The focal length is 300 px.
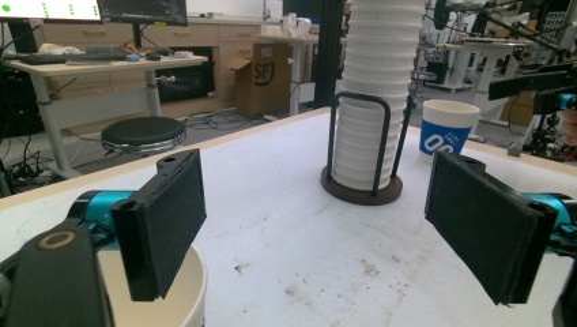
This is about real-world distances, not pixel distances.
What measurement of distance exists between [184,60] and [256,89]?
1112mm

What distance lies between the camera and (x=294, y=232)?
0.997ft

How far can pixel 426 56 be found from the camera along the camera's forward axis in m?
4.05

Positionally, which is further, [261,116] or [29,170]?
[261,116]

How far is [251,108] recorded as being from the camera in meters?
2.63

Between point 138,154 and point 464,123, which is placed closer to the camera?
point 464,123

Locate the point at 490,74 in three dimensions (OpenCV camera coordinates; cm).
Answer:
(154.2, -66.5, 222.0)

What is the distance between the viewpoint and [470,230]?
8.1cm

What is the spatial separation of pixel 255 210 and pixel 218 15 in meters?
2.82

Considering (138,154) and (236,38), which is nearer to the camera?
(138,154)

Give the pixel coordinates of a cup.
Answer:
(163, 301)

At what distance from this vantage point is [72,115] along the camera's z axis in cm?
155.7

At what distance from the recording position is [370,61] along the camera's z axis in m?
0.31

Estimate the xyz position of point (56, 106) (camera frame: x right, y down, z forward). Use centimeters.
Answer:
(-117.7, -28.0, 148.8)

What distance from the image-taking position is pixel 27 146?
6.174 ft

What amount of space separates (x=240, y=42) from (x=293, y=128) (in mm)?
2455

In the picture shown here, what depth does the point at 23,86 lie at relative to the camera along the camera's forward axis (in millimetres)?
1884

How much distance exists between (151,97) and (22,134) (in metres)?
1.00
